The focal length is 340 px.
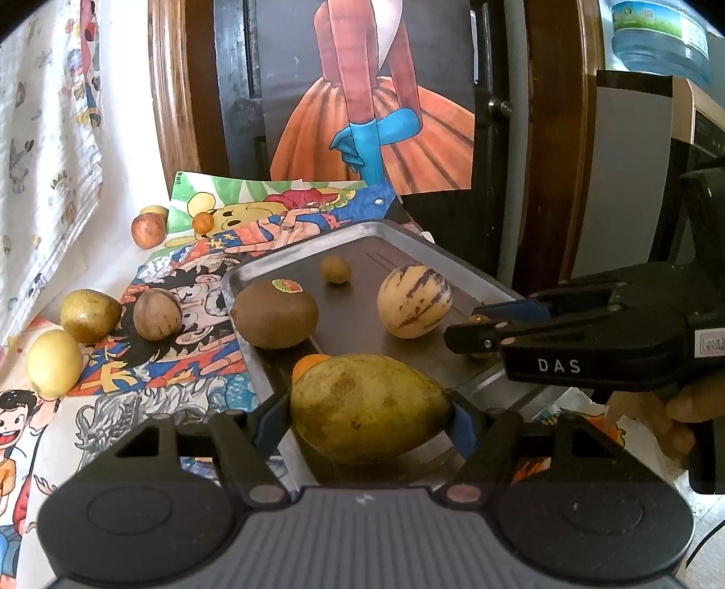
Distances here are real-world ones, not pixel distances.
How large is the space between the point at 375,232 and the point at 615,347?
324 mm

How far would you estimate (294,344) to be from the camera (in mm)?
232

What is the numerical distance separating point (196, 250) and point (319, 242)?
17.3 cm

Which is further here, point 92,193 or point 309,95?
point 309,95

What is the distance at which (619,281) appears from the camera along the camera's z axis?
160 mm

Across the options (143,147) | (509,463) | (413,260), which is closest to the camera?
(509,463)

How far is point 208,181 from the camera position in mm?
554

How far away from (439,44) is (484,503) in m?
1.034

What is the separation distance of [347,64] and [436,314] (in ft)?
2.577

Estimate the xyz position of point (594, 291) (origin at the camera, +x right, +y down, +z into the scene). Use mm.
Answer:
(137, -14, 166)

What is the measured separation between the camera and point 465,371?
213 mm

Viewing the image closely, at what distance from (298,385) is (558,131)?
91.4cm

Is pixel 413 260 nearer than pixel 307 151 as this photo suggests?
Yes

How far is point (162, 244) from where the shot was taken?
0.482 metres

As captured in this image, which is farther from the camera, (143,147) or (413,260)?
(143,147)

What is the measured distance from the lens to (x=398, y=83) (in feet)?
2.425

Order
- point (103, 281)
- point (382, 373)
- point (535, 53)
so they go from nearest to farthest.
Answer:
point (382, 373), point (103, 281), point (535, 53)

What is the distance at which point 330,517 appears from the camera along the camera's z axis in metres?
0.052

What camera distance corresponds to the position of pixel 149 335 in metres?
0.249

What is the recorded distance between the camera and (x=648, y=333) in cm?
9.4

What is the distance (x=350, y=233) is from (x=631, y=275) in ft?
0.992

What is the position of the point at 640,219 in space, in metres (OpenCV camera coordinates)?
(0.571, -0.199, 0.500)

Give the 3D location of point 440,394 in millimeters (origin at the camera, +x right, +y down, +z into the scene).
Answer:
(30, 32, 130)
